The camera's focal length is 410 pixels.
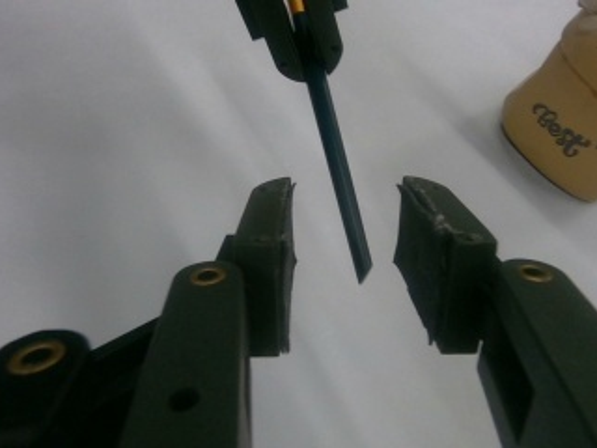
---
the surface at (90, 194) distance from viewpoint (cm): 21.4
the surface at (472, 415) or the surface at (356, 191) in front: surface at (472, 415)
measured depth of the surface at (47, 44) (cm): 27.5
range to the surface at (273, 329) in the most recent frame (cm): 8.1
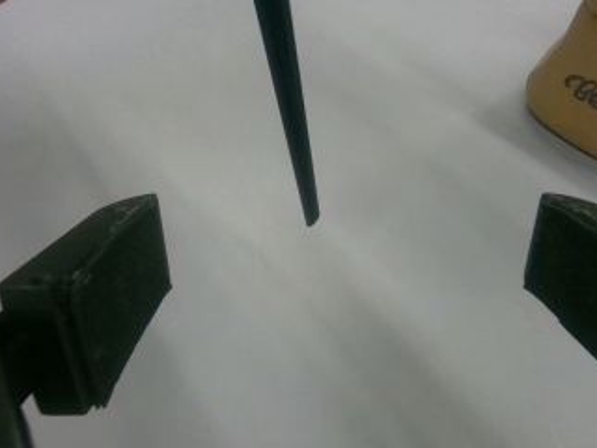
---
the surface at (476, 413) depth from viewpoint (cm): 13.7
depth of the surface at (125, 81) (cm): 26.8
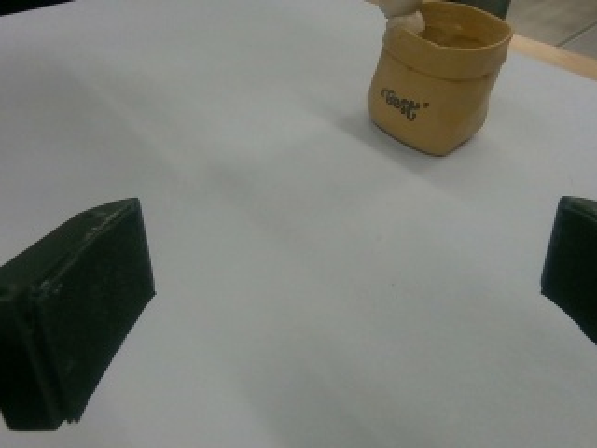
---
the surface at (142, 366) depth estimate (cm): 18.3
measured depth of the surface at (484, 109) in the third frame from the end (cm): 24.8
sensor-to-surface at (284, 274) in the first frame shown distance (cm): 8.2
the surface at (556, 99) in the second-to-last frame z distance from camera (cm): 18.4
